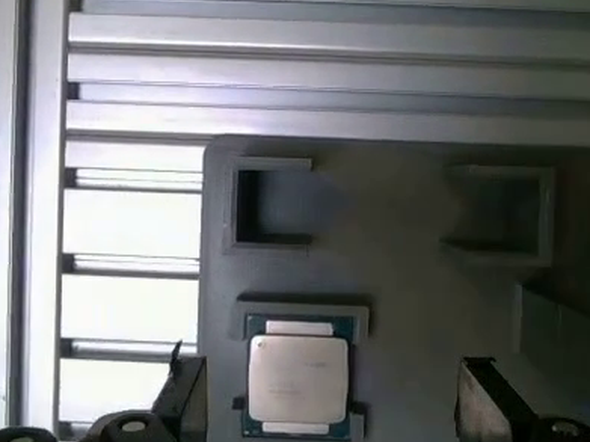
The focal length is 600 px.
**Question:** Give me the range from the camera to the spot at (427, 270). [m]
**Answer:** 0.269m from the camera.

**Question:** Between the spot at (201, 30) and the spot at (168, 144), how far is it? [m]
**Answer:** They're about 0.054m apart.

**Question:** What's the z-distance of the spot at (421, 261) from the camera? [m]
**Answer:** Maybe 0.268m.

**Question:** If you stretched a string from the spot at (58, 169) straight to the spot at (421, 261), how long would it be? [m]
**Answer:** roughly 0.171m

**Question:** How far from the camera would you say the spot at (201, 30) is? [m]
**Answer:** Its depth is about 0.266m.

